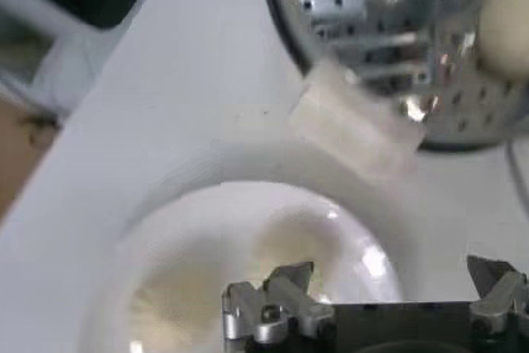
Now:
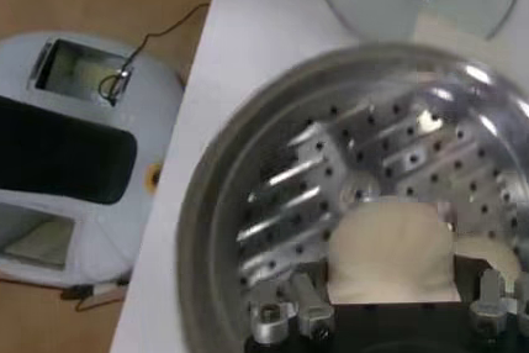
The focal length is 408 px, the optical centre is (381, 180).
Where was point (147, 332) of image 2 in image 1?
[149, 59]
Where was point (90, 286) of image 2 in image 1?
[54, 116]
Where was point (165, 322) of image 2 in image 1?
[172, 56]
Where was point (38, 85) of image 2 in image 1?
out of view
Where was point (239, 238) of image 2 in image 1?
out of view
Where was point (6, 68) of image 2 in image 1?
out of view
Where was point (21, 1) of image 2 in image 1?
out of view
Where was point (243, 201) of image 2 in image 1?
out of view
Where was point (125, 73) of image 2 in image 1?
out of view
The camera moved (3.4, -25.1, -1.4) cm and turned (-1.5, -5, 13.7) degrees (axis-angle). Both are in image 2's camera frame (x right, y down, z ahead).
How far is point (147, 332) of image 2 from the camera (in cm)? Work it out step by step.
In image 1: (149, 59)
Lens distortion: small
Corrected for the turn = (149, 59) rotated by (1.5, 5, -13.7) degrees = (171, 105)
Shift in y = 105 - 332 = -227 px
Pixels from centre = 105 - 180 = -75 px
Depth = (focal length * move down - pixels from centre * move ahead) / shift = (408 * (-25.1) - (-75) * (-1.4)) / (-227) = (-10240.8 - 105) / (-227) = -10345.8 / (-227) = 45.6 cm
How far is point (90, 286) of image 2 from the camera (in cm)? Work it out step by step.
In image 1: (54, 116)
Lens distortion: small
Corrected for the turn = (54, 116) rotated by (1.5, 5, -13.7) degrees = (101, 180)
Shift in y = 180 - 286 = -106 px
Pixels from centre = 180 - 180 = 0 px
Depth = (focal length * move down - pixels from centre * move ahead) / shift = (408 * (-25.1) - 0 * (-1.4)) / (-106) = (-10240.8 - 0) / (-106) = -10240.8 / (-106) = 96.6 cm
